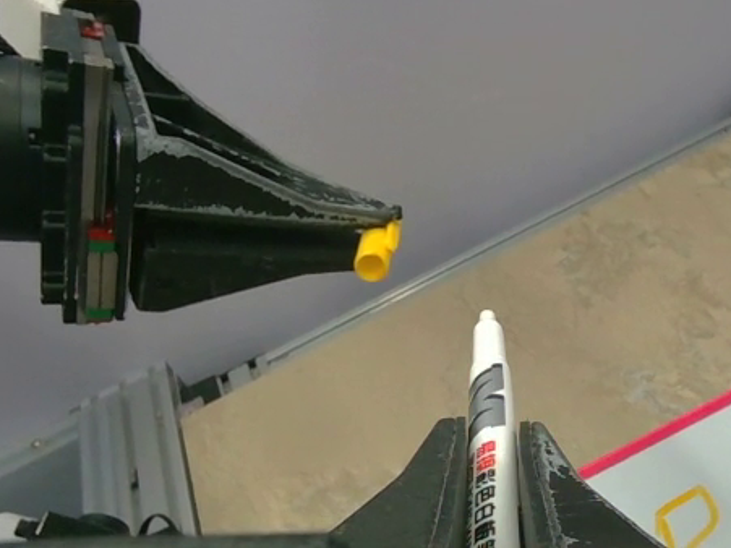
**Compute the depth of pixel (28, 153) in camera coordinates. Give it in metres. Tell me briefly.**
Maybe 0.220m.

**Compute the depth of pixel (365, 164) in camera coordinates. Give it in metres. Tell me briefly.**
Maybe 0.682m.

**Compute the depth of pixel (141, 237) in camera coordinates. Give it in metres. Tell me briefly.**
Maybe 0.224m.

